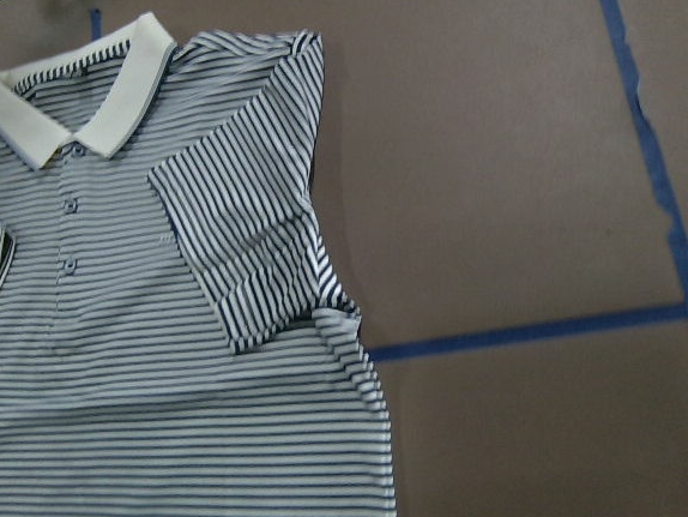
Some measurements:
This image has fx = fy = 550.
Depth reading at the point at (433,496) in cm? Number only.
31.6

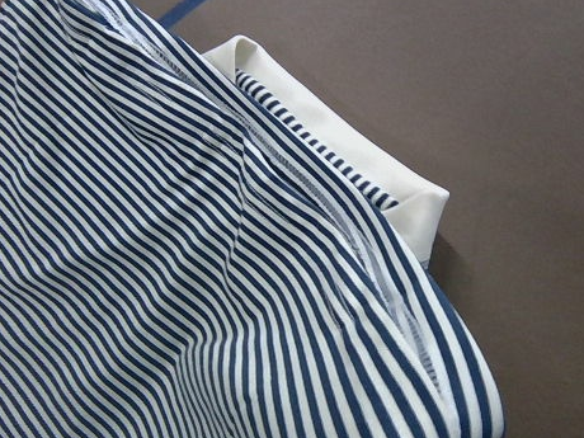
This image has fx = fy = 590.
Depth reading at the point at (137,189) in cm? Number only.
33.4

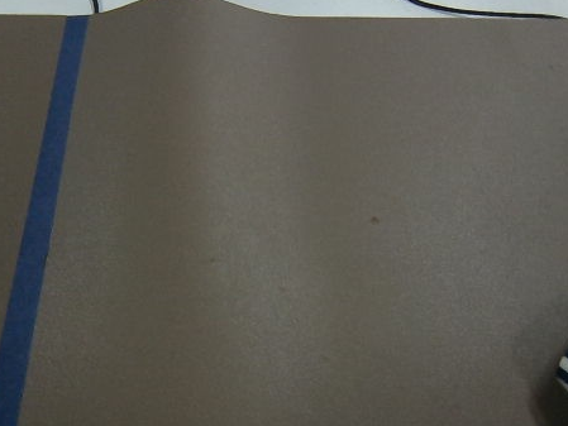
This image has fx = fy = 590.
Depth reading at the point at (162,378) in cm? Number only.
17.9

